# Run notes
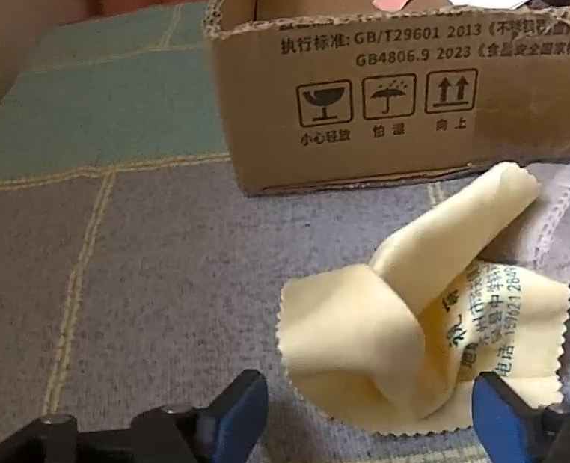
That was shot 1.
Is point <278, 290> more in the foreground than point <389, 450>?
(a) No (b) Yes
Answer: a
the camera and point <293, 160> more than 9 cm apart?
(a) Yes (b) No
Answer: a
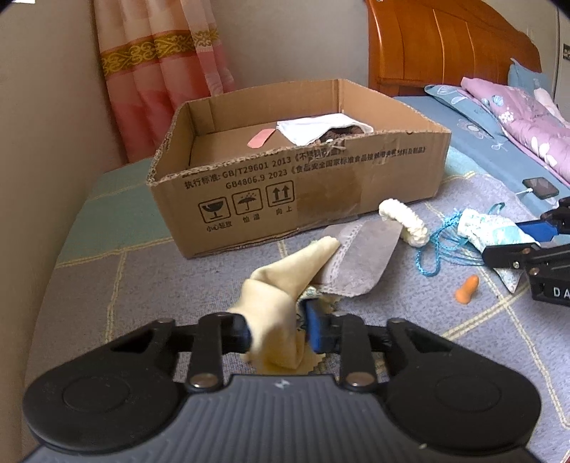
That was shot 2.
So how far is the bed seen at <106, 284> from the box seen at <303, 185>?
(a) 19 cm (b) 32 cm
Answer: a
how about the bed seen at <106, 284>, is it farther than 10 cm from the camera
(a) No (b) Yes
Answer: b
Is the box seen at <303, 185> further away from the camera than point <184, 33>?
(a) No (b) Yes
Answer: a
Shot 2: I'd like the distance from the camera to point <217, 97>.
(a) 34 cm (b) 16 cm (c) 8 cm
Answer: a
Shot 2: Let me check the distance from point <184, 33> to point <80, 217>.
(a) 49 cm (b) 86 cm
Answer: a
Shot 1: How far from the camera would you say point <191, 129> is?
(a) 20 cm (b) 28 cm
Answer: b
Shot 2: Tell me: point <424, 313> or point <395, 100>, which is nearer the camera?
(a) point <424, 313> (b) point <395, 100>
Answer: a
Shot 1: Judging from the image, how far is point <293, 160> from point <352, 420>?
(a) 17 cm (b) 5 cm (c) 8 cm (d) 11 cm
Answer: d
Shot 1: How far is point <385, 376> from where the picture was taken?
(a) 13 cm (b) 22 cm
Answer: a
